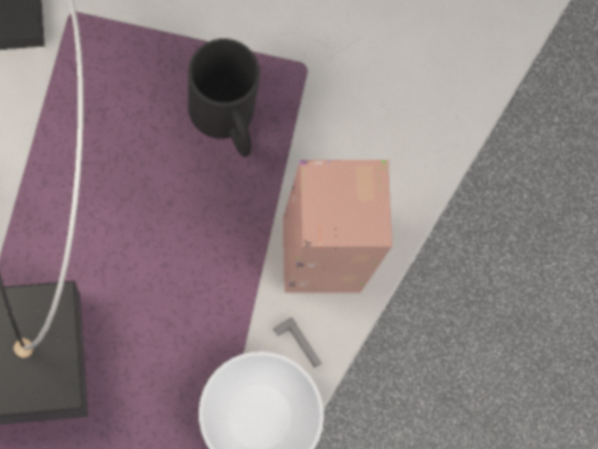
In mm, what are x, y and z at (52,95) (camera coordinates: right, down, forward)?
(-245, -128, 1310)

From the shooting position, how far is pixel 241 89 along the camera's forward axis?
132.3cm

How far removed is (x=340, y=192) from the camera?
1.098 m

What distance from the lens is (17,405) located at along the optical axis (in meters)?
1.166

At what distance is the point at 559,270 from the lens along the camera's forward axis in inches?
82.16

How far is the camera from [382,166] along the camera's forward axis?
3.629 ft

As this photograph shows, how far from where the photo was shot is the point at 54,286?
46.97 inches

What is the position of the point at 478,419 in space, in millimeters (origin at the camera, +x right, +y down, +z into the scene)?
(266, 289, 2022)

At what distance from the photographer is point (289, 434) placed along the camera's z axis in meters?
1.246

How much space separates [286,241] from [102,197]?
0.619ft

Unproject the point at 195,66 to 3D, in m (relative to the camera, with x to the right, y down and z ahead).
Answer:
(-0.097, -0.149, 1.249)

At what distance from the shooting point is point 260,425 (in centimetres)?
124.7

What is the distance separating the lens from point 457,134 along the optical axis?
1.335 m
